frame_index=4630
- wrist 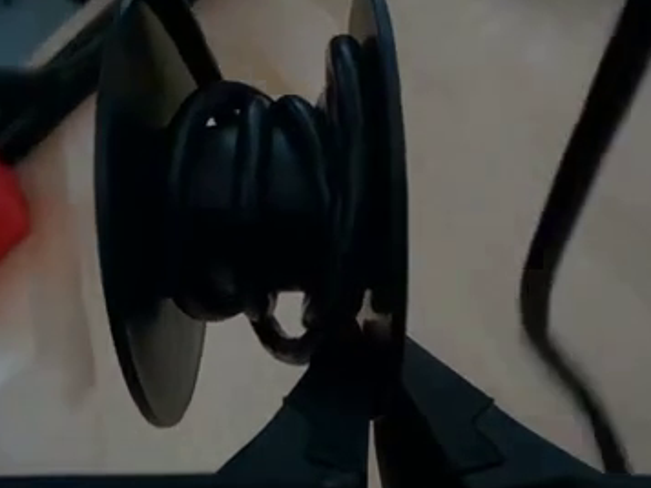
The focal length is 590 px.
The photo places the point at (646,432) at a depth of 17.1 cm.
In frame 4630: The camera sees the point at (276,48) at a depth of 37.8 cm.
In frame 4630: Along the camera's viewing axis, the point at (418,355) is 9.1 cm out.
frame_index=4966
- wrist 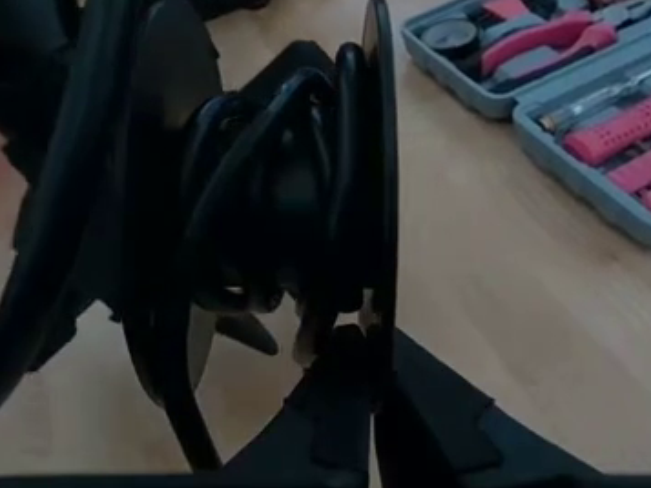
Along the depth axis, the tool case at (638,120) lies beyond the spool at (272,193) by 24.1 cm.
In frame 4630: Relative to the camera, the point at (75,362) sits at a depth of 32.2 cm.
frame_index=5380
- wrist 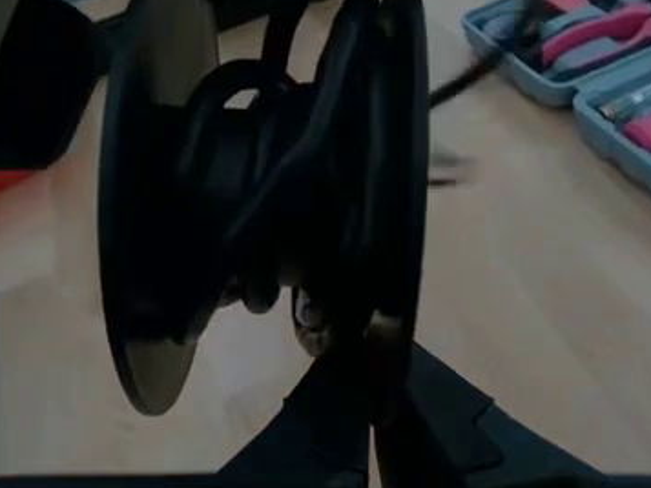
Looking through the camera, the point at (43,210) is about 44.3 cm away.
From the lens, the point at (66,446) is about 31.1 cm away.
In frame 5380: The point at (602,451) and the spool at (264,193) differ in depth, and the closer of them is the spool at (264,193).
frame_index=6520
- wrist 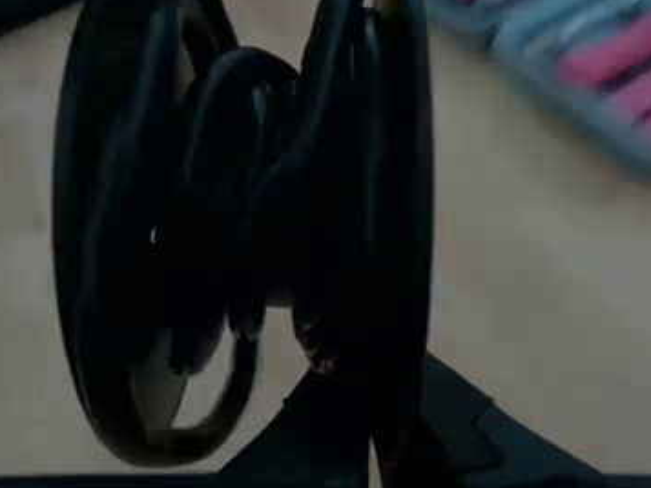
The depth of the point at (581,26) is 32.3 cm.
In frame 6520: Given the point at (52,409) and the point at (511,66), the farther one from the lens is the point at (511,66).
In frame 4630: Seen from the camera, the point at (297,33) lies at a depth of 37.4 cm.
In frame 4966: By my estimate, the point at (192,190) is 10.7 cm from the camera.
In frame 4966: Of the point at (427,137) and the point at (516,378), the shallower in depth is the point at (516,378).
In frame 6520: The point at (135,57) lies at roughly 8.1 cm from the camera.
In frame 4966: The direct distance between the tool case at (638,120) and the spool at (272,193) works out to 31.4 cm.
